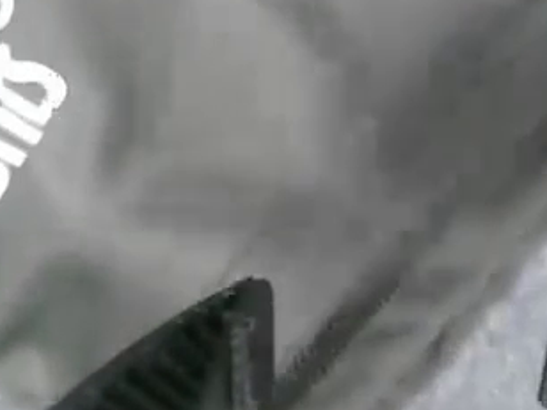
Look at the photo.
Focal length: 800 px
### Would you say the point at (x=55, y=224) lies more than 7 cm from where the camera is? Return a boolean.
True

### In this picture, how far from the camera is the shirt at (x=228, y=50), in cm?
15.4 cm

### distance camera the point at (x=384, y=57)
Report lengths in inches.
6.0 in

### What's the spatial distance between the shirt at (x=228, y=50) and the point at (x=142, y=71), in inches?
0.7 in

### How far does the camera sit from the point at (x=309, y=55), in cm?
15.3 cm

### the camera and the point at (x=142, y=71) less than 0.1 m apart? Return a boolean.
False

